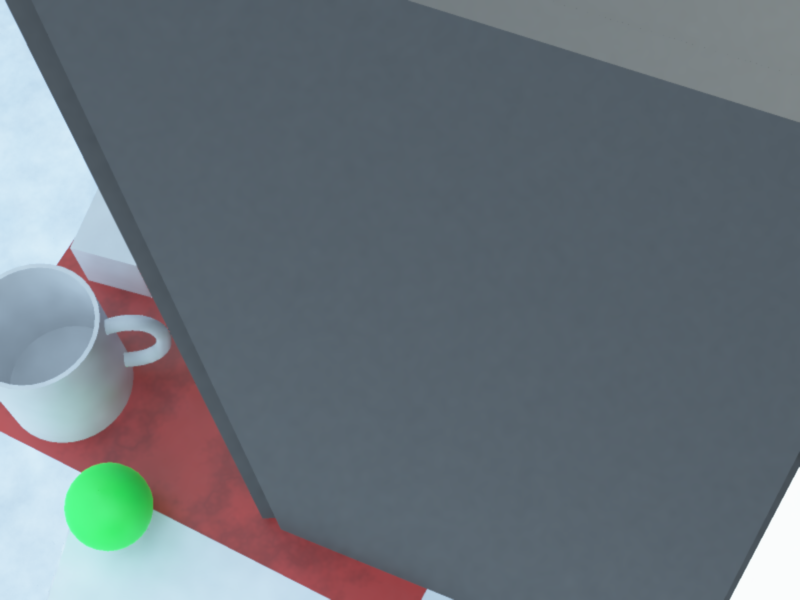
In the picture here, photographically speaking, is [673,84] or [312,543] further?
[312,543]

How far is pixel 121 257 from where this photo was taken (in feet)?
3.355

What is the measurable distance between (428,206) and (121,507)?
52.1 cm

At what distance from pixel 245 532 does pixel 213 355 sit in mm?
297

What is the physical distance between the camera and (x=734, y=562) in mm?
666

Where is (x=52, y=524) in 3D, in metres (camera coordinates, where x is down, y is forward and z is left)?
(0.277, 1.845, 0.428)

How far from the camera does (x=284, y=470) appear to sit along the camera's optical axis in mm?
848

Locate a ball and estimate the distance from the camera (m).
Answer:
(108, 506), 0.940 m

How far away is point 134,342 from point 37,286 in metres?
0.086

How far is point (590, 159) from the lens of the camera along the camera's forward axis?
0.417 m

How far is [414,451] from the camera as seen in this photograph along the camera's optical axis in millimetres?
717

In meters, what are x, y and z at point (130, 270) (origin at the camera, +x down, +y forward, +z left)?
(-0.020, 1.030, 0.186)

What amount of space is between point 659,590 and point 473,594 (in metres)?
0.193

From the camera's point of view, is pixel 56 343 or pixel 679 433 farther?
pixel 56 343

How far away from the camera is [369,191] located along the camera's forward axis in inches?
19.35

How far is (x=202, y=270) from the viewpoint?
0.621 m

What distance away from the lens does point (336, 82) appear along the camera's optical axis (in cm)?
43.8

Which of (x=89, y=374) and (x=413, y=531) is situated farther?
(x=89, y=374)
